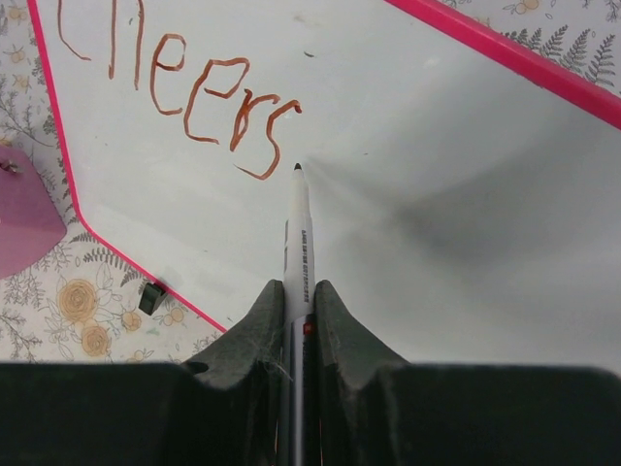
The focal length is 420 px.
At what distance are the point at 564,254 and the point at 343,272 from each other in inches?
4.22

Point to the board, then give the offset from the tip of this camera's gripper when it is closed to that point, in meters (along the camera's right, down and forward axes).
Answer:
[470,194], offset (0.070, -0.036, 0.026)

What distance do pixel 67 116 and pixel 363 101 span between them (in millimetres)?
216

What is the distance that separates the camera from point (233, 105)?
20.3cm

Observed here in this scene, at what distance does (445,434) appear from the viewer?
0.031 meters

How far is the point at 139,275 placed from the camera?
37.8 cm

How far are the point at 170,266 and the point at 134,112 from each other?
0.430ft

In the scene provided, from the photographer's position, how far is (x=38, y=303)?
38.5 centimetres

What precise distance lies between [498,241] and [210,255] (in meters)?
0.186

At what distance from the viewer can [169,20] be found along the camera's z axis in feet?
0.631

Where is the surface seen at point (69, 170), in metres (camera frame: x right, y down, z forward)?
(-0.185, -0.048, 0.315)

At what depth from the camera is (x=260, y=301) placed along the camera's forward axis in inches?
4.74

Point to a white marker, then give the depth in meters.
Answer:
[298, 243], 0.147 meters

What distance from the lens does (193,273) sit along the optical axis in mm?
318

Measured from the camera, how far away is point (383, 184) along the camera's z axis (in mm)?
191

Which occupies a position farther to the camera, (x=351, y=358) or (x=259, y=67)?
(x=259, y=67)

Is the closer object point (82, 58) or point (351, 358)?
point (351, 358)

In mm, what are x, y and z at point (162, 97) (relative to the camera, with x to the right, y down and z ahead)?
(-79, -72, 222)

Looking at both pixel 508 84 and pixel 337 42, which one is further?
pixel 337 42
